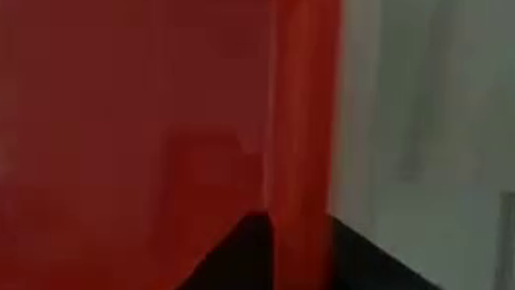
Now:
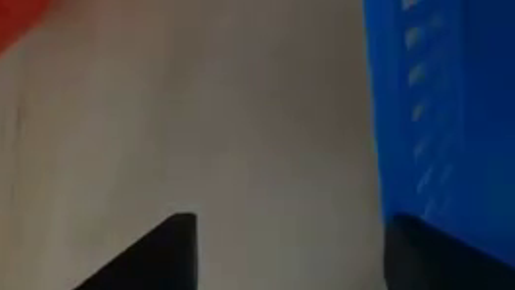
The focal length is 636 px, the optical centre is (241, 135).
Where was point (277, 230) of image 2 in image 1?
out of view
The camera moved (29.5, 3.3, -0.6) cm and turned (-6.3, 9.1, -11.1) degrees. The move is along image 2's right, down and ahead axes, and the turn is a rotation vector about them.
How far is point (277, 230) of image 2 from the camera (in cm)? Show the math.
In image 1: out of view, so can't triangulate
Estimated depth: about 19.0 cm
